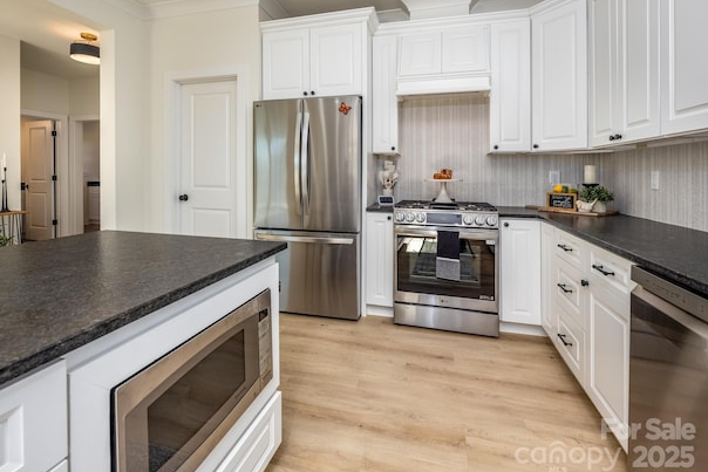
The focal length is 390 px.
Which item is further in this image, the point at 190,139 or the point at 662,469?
the point at 190,139

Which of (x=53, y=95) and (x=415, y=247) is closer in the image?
(x=415, y=247)

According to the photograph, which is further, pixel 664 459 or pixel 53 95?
pixel 53 95

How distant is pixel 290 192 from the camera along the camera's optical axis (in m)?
3.34

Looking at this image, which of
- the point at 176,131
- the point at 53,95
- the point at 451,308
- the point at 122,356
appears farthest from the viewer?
the point at 53,95

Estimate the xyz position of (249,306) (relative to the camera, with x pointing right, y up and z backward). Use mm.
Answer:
(-353, -237, -1294)

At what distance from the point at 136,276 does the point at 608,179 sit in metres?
3.42

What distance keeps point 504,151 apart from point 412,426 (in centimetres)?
231

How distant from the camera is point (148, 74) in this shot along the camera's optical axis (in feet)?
12.2

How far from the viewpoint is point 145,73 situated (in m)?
3.69

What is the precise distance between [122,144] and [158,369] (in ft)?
10.8

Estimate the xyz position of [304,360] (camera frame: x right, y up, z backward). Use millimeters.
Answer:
(-332, -827, -2564)

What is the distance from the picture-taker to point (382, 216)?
3.29m

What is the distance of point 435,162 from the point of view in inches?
145

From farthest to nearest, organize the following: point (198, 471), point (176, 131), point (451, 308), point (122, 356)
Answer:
1. point (176, 131)
2. point (451, 308)
3. point (198, 471)
4. point (122, 356)

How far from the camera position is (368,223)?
131 inches

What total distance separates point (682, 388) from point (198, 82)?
4016mm

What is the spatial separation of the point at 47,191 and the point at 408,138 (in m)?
5.93

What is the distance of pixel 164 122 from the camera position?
3690mm

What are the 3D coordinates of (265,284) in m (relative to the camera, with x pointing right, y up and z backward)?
(-0.33, -0.18, -1.45)

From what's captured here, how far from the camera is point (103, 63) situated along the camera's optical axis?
338cm

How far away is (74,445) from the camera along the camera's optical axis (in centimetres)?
68

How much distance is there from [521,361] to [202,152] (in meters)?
3.25
